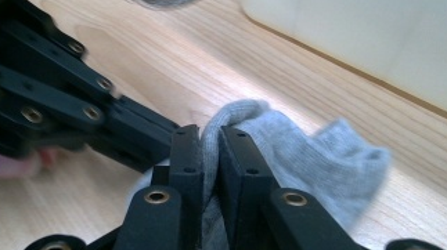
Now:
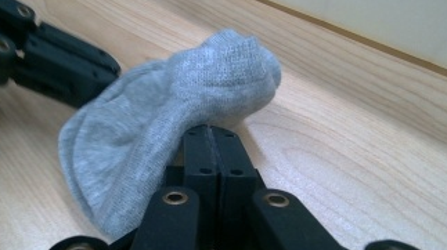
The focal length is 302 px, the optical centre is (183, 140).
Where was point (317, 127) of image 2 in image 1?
[384, 210]
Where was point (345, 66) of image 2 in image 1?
[409, 136]
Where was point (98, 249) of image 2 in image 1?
on the gripper
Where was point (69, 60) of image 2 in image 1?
moved
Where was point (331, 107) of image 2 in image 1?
[397, 185]
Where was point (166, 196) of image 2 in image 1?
on the gripper
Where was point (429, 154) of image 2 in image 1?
out of view
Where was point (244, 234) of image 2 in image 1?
on the gripper
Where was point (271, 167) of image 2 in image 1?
out of view
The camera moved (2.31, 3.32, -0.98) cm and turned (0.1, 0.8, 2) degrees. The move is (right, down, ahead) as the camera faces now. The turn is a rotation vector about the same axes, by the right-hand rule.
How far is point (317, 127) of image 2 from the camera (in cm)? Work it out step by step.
Same point in image 1: (384, 210)
Lens distortion: small
Without the rotation = (384, 210) rotated by (-0.1, -0.8, -2) degrees = (380, 203)
Parallax in y = 203 - 127 = 76 px
Pixels from centre = 203 - 140 = 63 px
Depth = (focal length * move down - pixels from centre * move ahead) / parallax = (302 * 3.32 - 63 * (-0.98)) / 76 = (1002.64 - (-61.74)) / 76 = 1064.38 / 76 = 14.0 cm
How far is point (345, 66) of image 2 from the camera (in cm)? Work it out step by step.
Same point in image 1: (409, 136)
Lens distortion: small
Without the rotation = (409, 136) rotated by (-0.1, -0.8, -2) degrees = (402, 129)
Parallax in y = 129 - 66 = 63 px
Pixels from centre = 129 - 140 = -11 px
Depth = (focal length * move down - pixels from centre * move ahead) / parallax = (302 * 3.32 - (-11) * (-0.98)) / 63 = (1002.64 - 10.78) / 63 = 991.86 / 63 = 15.7 cm
